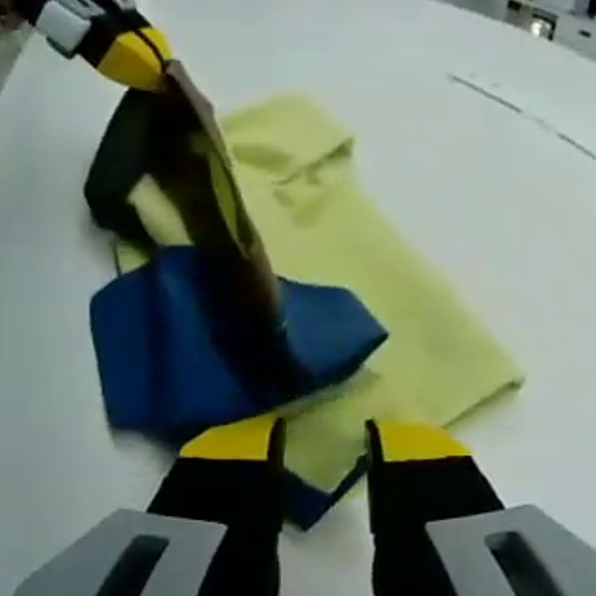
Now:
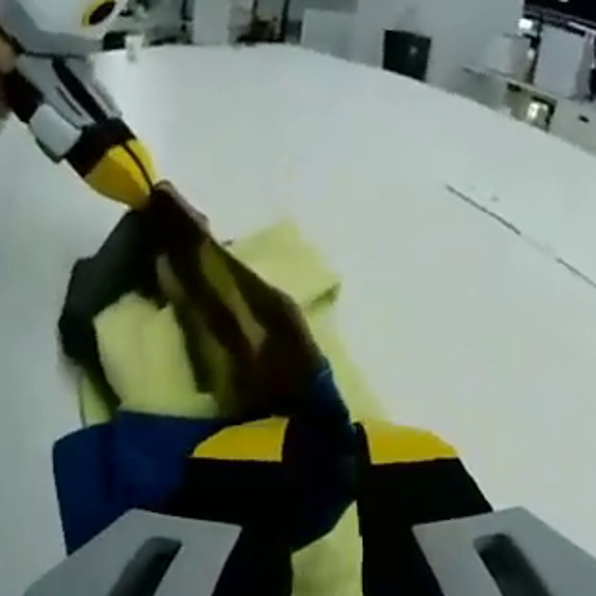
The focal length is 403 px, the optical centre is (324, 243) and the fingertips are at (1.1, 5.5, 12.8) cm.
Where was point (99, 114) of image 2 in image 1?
[111, 6]
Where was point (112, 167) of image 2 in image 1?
[123, 52]
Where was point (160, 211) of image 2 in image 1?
[171, 92]
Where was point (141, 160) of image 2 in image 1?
[154, 41]
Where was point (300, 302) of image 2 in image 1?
[319, 154]
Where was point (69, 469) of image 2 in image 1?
[107, 319]
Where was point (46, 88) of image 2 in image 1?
out of view
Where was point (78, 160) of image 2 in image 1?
[90, 53]
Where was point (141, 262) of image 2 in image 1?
[160, 139]
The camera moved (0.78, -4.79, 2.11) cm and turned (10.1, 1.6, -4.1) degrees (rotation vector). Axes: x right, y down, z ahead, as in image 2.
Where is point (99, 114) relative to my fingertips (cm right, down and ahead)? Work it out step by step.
Same point in image 1: (111, 6)
Lens distortion: too large to triangulate
Depth by eye ≈ 22.4 cm
Right of the camera ≈ -14.7 cm
Down from the camera ≈ -8.4 cm
From the fingertips = (right, down, depth) - fingertips = (-14.7, -8.4, 22.4) - (1.1, 5.5, 12.8) = (-15.8, -13.9, 9.6) cm
Between the fingers? no
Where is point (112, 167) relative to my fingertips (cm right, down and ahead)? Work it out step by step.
Same point in image 1: (123, 52)
Lens distortion: too large to triangulate
Depth by eye ≈ 21.5 cm
Right of the camera ≈ -12.7 cm
Down from the camera ≈ -4.5 cm
From the fingertips = (right, down, depth) - fingertips = (-12.7, -4.5, 21.5) - (1.1, 5.5, 12.8) = (-13.8, -10.0, 8.7) cm
Between the fingers? no
